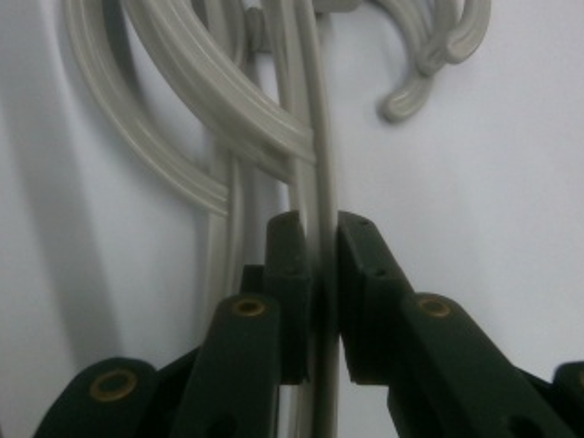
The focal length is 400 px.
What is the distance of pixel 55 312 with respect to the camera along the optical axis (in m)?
0.103

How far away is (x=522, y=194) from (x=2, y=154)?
0.196 meters

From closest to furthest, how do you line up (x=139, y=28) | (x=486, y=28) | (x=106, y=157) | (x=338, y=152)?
(x=139, y=28), (x=106, y=157), (x=338, y=152), (x=486, y=28)

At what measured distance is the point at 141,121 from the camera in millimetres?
111

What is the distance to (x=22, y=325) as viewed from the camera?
100mm

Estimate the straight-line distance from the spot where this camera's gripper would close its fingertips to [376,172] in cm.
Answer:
5.2

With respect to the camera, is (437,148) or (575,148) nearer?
(437,148)

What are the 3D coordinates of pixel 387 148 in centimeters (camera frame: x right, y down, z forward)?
(3.7, -2.7, 15.4)

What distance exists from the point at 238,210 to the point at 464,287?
0.106 m

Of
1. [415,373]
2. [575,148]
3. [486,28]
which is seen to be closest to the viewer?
[415,373]

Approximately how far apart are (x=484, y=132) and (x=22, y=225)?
0.177m

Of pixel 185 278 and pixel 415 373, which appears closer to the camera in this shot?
pixel 415 373

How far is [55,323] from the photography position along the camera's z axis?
0.103m

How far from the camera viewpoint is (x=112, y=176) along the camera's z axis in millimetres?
114

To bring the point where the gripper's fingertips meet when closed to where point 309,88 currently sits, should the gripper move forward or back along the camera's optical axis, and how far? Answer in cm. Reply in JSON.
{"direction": "back", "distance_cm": 2.1}

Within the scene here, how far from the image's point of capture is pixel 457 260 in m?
0.159

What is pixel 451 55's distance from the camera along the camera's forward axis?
16.3 cm

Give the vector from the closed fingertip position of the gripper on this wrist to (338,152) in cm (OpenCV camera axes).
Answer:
(1.1, -3.1, 3.2)

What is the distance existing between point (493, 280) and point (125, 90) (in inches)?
6.07

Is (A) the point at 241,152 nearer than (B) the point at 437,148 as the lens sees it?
Yes

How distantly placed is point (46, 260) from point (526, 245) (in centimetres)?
18.3

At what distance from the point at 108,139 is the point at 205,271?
4.8 cm

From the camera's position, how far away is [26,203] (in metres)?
0.104

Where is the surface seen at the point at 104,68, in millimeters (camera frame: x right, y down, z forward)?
(-53, -43, 111)

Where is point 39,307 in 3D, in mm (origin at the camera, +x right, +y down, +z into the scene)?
(-67, 23, 102)

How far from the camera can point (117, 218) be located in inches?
4.44

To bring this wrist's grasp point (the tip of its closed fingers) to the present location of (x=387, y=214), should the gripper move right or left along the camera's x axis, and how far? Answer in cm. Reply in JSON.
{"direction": "right", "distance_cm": 3.0}
